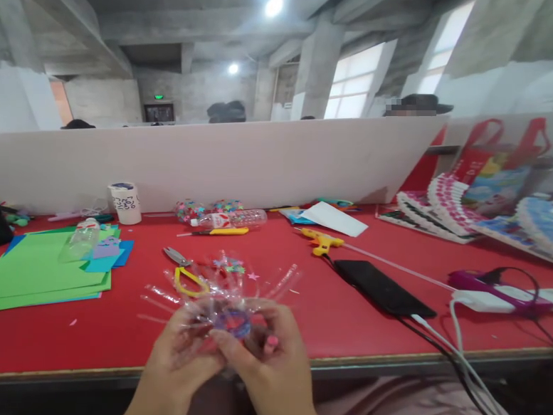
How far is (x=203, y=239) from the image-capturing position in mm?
624

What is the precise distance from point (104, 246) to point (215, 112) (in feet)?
3.50

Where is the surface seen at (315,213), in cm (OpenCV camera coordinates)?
(10.7, 2.7, 84.0)

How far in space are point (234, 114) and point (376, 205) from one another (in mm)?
864

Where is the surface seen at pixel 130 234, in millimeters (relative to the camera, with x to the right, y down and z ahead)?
(-432, 112, 593)

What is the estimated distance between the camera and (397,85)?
5.66 meters

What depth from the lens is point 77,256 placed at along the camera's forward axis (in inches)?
16.45

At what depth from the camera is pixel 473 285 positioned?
567 mm

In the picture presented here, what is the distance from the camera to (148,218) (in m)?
0.71

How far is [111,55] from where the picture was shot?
12.516 feet

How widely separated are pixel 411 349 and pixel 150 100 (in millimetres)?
9376

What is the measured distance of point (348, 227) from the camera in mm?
800

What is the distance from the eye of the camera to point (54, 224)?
0.56 m

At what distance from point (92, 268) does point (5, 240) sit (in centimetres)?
36.6

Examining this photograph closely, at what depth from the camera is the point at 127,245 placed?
52.2cm

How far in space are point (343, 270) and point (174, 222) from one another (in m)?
0.49

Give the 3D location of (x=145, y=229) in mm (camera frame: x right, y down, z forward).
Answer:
(-407, 95, 638)
